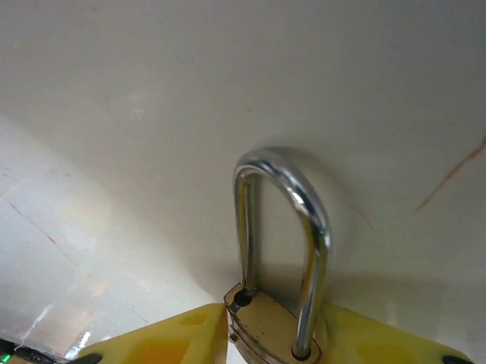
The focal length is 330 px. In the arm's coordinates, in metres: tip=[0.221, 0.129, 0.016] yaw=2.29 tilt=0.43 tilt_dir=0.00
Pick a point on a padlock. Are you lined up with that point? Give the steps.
Padlock: at (267, 336)
Going straight down, the gripper lands at: (271, 319)
Offset right in the image ≈ 0.000 m
Offset up in the image ≈ 0.005 m (measured parallel to the ground, though from here the point appears below the landing spot)
Image right, in the arm's axes = (cos(yaw), sin(yaw)) = (cos(2.29), sin(2.29)) = (-0.659, 0.752)
Image up, in the arm's axes = (-sin(yaw), cos(yaw)) = (-0.752, -0.659)
Move = offset right * image right + offset up * image up = 0.000 * (-0.659, 0.752) + 0.005 * (-0.752, -0.659) = (-0.004, -0.003) m
New position = tip + move = (0.221, 0.129) + (-0.004, -0.003) = (0.217, 0.126) m
Length of the move = sqrt((-0.004)^2 + (-0.003)^2) = 0.005 m
Lined up (within 0.02 m)? 0.005 < 0.02, so yes
